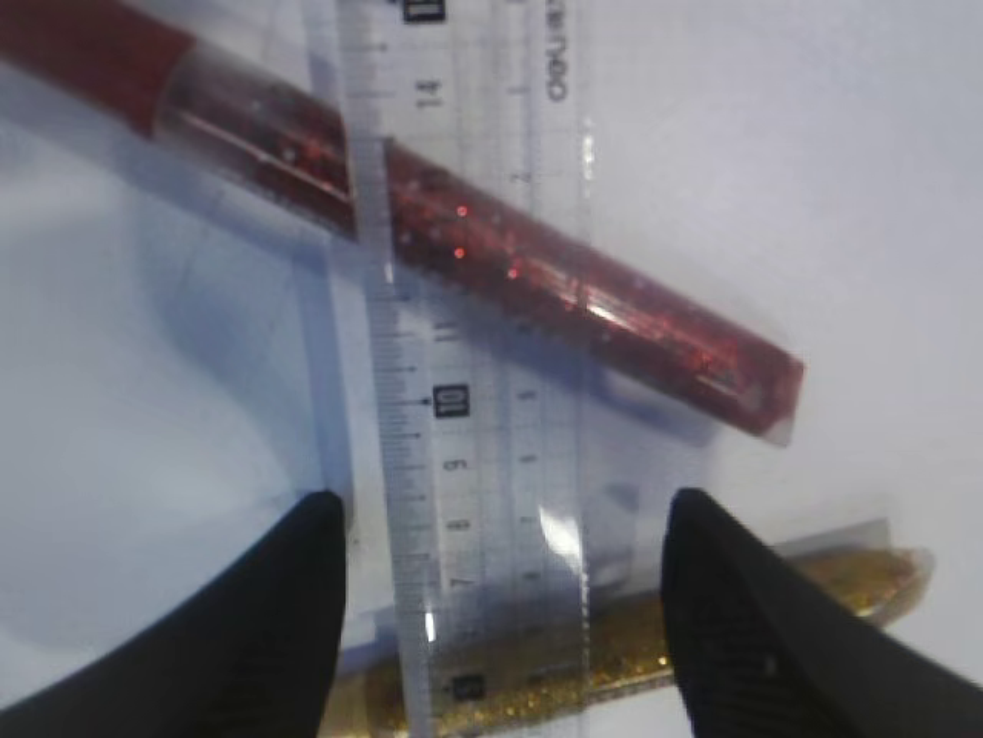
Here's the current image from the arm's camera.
<question>Does the red glitter pen located at column 507, row 269 lie closer than 20 mm to the tips of the claw?</question>
<answer>no</answer>
<question>Would a move to the left bring the gripper in line with the gold glitter pen located at column 615, row 654?</question>
<answer>no</answer>
<question>Do the fingers need to come up or go down in the wrist cam's view to aim at the gold glitter pen located at column 615, row 654?</question>
<answer>down</answer>
